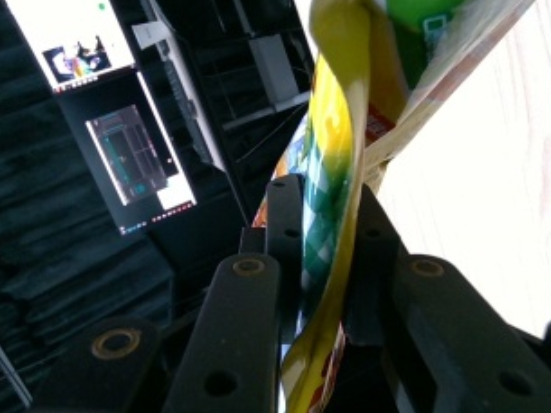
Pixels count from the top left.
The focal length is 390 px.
Tell me: point (141,266) or point (351,267), which is nearer the camera? Tell me briefly. point (351,267)
Please report the distance between the lens and point (35,226). Tell me briefly. 2.09 m from the camera.
What is the direct line distance between point (447,247) and point (37,45)? Tell me briefly. It comes to 1.66 m.
Give the depth of point (297,69) relative to the camera. Tell me briefly. 1.73 m from the camera.
depth from camera for point (447,247)
Tell me briefly. I'd say 0.44 m.
Estimate the camera's range to point (37,45). Tell me briefly. About 1.51 m.
What depth does the camera see point (329,329) at? Tell me briefly. 0.08 m, roughly.
Distance from point (35,226) to point (141,266)? Tell me briefly. 0.58 m or so.
